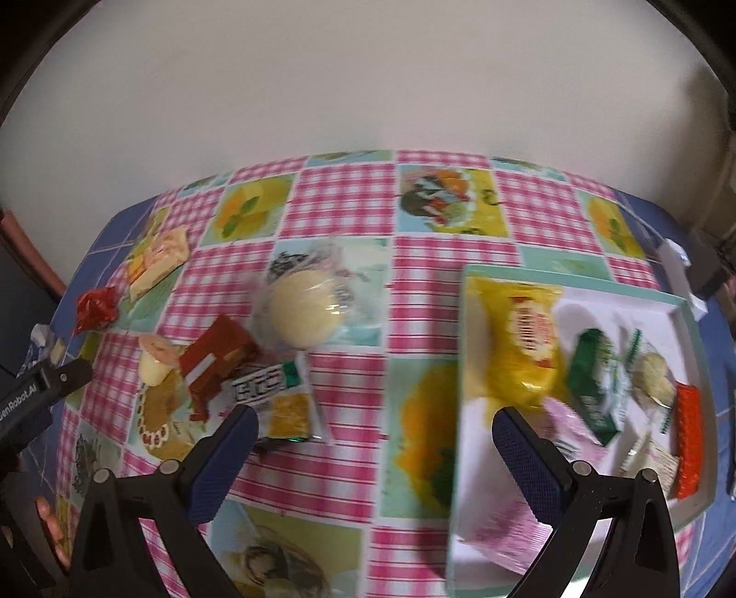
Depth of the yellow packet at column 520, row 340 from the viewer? The yellow packet at column 520, row 340 sits about 15.3 cm away.
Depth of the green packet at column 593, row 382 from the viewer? The green packet at column 593, row 382 sits about 12.9 cm away.
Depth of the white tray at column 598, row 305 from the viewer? The white tray at column 598, row 305 sits about 20.7 cm away.
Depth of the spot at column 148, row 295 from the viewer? The spot at column 148, row 295 sits about 27.4 cm away.
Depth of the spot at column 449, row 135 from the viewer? The spot at column 449, row 135 sits about 31.2 cm away.
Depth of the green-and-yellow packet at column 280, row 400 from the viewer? The green-and-yellow packet at column 280, row 400 sits about 17.0 cm away.
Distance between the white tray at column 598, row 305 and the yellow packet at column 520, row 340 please Approximately 14.1 cm.
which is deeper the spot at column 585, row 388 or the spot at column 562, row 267 The spot at column 562, row 267, I'd say.
